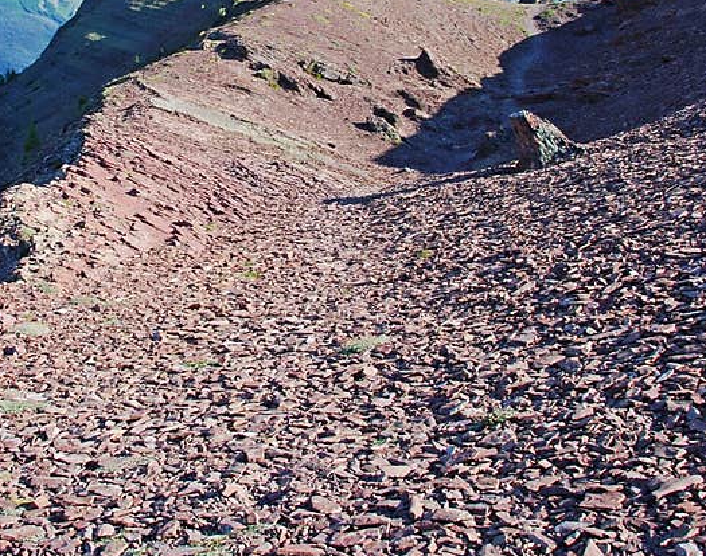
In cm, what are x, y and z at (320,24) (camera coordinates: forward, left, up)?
(4397, 165, 1292)

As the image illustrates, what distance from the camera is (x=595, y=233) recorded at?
15.0 metres

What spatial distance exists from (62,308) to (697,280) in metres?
9.89

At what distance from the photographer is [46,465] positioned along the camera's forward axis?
9.77 m

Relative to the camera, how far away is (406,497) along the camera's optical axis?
8.29 m

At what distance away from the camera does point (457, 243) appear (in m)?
17.1

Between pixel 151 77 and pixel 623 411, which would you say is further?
pixel 151 77

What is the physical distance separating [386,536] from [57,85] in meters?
58.8

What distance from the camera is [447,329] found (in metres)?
12.7

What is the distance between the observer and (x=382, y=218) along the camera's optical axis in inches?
833

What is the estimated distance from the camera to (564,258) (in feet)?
46.7

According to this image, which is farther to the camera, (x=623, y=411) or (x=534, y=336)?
(x=534, y=336)

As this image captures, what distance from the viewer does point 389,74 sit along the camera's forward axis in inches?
1630

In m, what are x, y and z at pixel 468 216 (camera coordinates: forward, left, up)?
(19.22, -2.55, 1.35)

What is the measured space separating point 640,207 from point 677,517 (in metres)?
9.50

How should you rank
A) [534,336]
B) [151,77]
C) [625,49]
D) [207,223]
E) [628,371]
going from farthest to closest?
1. [625,49]
2. [151,77]
3. [207,223]
4. [534,336]
5. [628,371]

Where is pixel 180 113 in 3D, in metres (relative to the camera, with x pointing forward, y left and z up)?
(27.56, 5.45, 5.22)

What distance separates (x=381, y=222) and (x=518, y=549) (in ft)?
46.3

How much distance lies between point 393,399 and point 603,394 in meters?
2.54

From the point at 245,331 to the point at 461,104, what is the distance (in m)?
29.5

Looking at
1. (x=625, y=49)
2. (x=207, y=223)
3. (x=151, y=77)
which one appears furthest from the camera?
(x=625, y=49)

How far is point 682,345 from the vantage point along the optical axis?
9.96 meters
